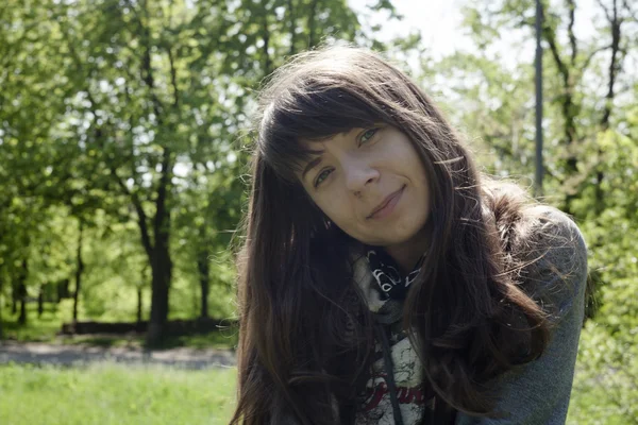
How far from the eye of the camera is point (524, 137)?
20984mm

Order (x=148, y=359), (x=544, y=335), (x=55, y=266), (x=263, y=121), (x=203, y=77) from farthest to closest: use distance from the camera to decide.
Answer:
(x=55, y=266) > (x=148, y=359) > (x=203, y=77) > (x=263, y=121) > (x=544, y=335)

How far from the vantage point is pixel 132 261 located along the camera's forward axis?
3209 centimetres

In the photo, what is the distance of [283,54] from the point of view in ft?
37.8

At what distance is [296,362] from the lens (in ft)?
7.06

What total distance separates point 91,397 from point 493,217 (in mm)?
6863

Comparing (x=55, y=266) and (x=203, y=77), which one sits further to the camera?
(x=55, y=266)

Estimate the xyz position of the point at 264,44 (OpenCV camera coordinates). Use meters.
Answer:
(-0.81, -2.50, 11.59)

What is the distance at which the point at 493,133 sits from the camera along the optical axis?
20.5 m

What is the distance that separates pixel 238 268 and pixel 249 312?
25 cm

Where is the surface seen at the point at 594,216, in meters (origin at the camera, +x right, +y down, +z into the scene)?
(5.92, 0.08, 16.75)

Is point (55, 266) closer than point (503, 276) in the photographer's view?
No

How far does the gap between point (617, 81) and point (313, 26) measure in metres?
13.5

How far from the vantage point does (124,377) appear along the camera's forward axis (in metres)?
9.30

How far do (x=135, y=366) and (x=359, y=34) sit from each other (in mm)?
5889

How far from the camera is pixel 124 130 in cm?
1852

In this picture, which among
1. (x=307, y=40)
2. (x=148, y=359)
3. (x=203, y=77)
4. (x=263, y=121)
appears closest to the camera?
(x=263, y=121)

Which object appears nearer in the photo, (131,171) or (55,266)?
(131,171)

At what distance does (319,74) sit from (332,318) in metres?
0.66

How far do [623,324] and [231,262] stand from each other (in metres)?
3.47

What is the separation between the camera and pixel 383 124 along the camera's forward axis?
1.96 meters

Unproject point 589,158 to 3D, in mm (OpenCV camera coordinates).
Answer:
(6527, -1295, 18844)

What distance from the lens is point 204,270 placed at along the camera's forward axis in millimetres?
29188
